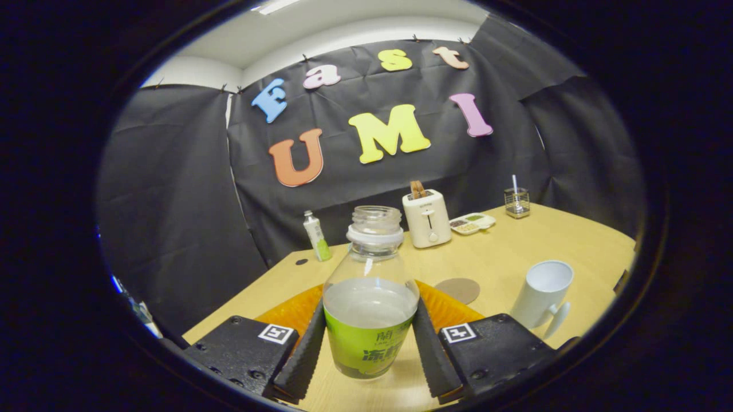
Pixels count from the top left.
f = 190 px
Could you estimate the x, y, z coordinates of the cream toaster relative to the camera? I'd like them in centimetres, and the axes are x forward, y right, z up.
(51.5, 15.6, -1.3)
